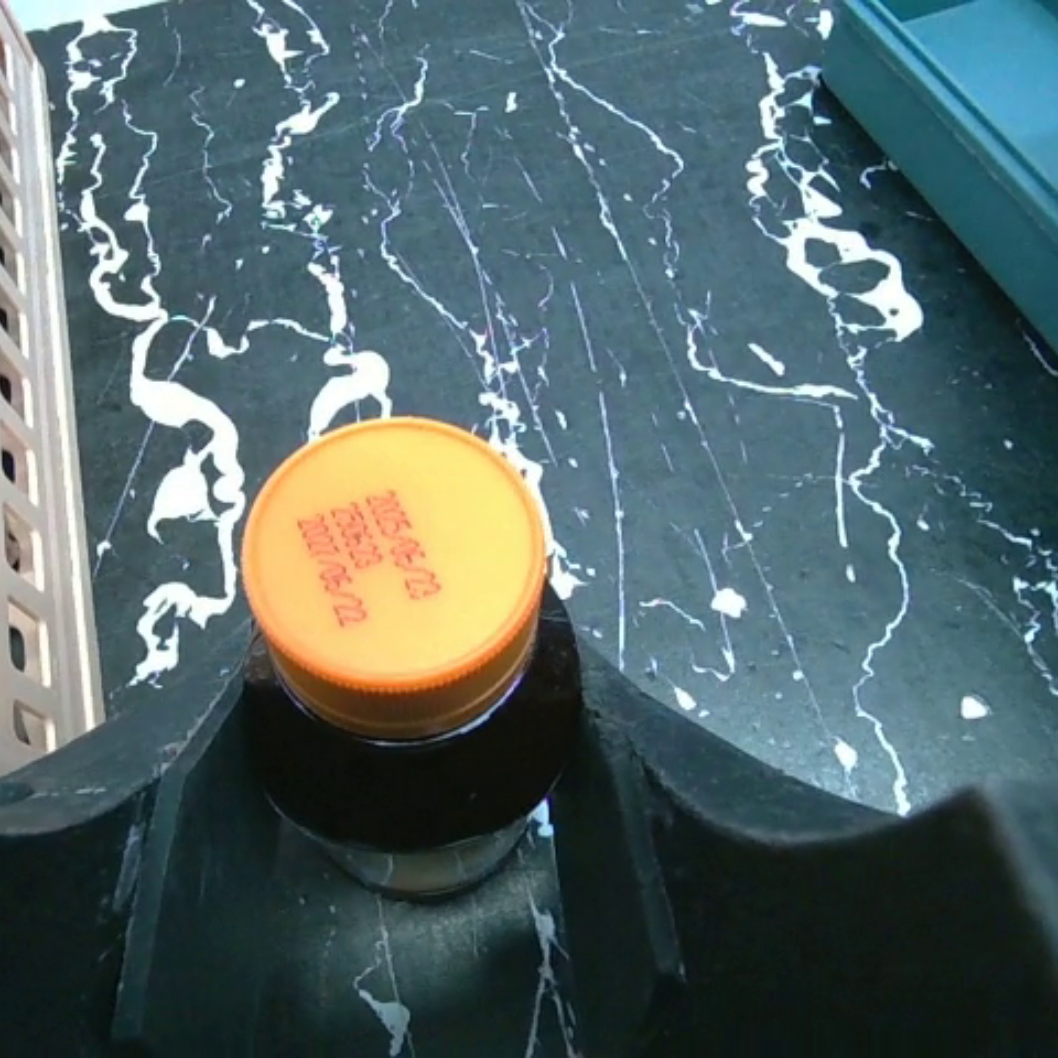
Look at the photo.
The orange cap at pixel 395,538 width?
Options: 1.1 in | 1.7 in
1.1 in
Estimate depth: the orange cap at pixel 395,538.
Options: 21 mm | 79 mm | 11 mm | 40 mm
79 mm
